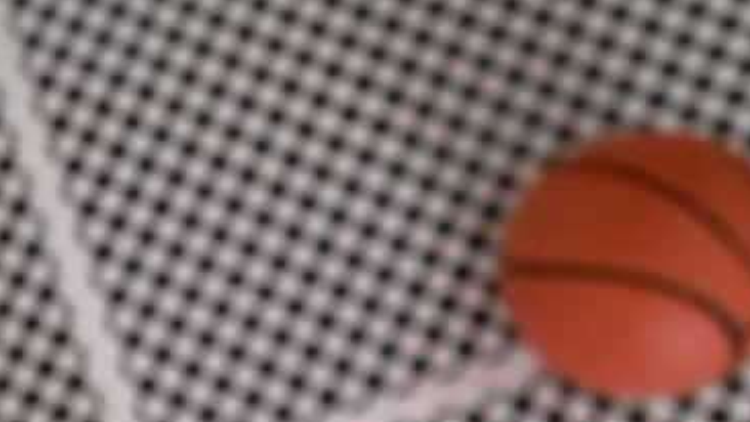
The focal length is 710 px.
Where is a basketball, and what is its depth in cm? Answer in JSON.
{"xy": [648, 265], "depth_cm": 14.3}
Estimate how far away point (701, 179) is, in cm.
14.5
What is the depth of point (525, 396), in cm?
19.8
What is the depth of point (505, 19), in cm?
20.1
